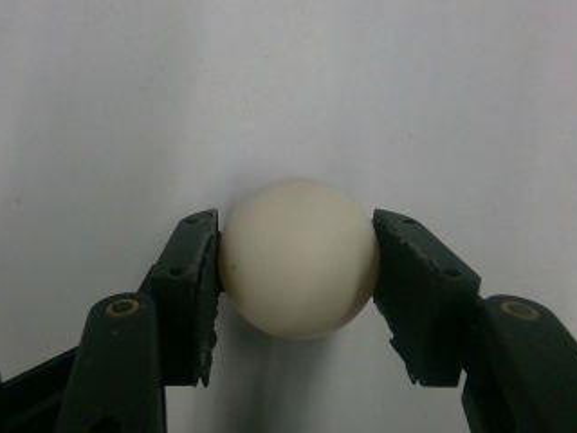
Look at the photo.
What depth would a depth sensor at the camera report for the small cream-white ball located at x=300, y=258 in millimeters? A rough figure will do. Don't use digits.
seventy-five millimetres
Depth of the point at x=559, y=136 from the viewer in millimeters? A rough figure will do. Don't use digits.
one hundred thirty-two millimetres
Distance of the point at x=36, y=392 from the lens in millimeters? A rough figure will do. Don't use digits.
fifty-eight millimetres
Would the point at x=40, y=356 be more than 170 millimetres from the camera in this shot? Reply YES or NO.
NO
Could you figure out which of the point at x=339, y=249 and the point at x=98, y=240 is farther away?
the point at x=98, y=240
